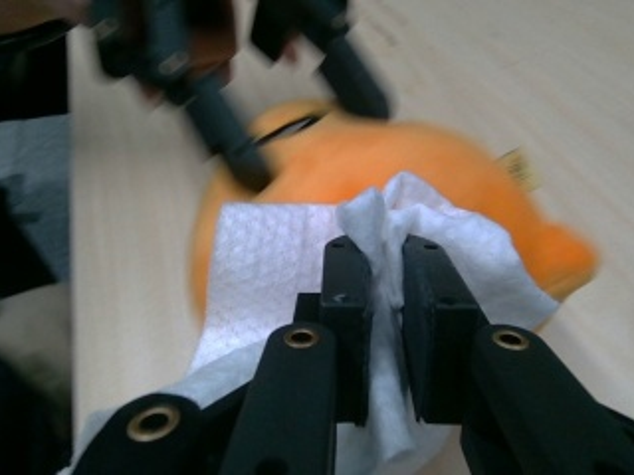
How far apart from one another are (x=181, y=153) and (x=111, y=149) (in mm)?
53

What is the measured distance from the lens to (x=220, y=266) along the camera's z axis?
108 millimetres

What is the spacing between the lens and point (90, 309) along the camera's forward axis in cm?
22.4

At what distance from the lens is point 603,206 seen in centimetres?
22.8

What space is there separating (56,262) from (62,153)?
46.2 centimetres

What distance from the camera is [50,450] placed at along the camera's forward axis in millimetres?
252

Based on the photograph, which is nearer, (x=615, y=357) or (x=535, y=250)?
(x=535, y=250)

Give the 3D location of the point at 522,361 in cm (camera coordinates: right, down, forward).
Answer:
(2.9, 1.8, 6.0)

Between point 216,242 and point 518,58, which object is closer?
point 216,242

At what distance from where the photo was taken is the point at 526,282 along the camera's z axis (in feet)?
0.349

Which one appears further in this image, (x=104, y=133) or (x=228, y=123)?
(x=104, y=133)

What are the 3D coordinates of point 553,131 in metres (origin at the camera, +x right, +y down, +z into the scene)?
(0.153, -0.068, 0.270)

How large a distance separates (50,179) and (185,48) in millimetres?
1426

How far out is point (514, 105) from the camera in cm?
29.0

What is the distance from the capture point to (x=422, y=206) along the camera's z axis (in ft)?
0.379

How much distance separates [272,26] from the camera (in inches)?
7.49

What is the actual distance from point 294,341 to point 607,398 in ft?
0.539
